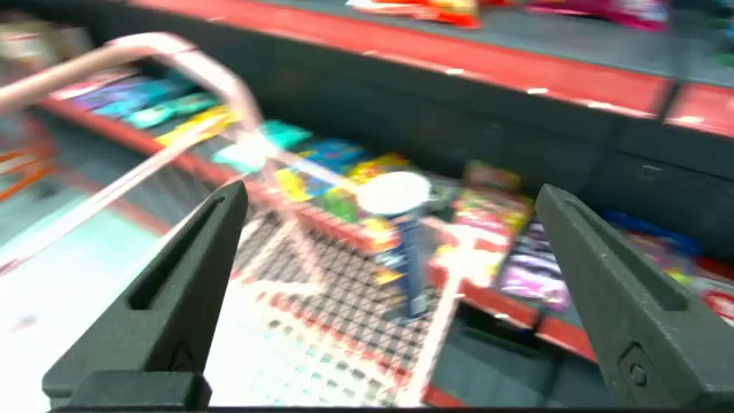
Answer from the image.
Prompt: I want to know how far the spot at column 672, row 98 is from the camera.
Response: Depth: 36.5 cm.

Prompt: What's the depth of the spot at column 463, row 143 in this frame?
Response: I'd estimate 83.9 cm.

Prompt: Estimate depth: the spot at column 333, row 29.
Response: About 53.3 cm from the camera.

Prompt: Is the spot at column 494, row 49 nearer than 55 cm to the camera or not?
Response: Yep.

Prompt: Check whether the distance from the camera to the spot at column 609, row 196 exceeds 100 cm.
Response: Nope.

